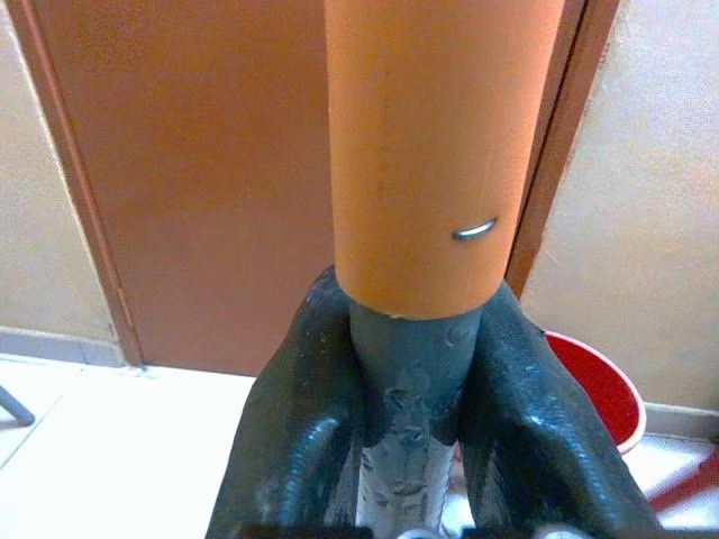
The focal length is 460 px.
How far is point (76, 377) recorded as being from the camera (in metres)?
1.04

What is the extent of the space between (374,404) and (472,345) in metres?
0.02

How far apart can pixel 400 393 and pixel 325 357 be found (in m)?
0.01

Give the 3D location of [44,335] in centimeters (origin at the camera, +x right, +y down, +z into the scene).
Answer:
(-71.1, 14.6, 102.0)

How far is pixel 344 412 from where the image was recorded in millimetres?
60

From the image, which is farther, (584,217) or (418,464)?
(584,217)

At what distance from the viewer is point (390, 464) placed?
8.1cm

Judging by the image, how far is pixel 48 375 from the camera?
41.00 inches

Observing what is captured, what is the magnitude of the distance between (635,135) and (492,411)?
0.76 m

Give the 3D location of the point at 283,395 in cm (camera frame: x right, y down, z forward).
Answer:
(-1.0, 1.7, 6.1)

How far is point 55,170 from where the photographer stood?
79.8cm

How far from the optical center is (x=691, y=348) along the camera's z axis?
0.91 metres

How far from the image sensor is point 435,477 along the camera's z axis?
8.5 cm

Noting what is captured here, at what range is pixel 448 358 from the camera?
0.07 metres

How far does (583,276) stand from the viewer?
841 millimetres

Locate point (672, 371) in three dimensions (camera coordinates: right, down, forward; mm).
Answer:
(648, 212, 956)

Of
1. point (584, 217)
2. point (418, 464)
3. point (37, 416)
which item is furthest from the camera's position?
point (37, 416)

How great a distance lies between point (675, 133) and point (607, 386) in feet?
1.32

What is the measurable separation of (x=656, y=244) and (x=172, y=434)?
0.99 m

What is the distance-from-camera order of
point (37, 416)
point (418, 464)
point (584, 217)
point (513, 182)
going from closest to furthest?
point (513, 182)
point (418, 464)
point (584, 217)
point (37, 416)

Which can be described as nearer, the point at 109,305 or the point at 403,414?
the point at 403,414

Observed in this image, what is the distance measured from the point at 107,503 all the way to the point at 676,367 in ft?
3.77
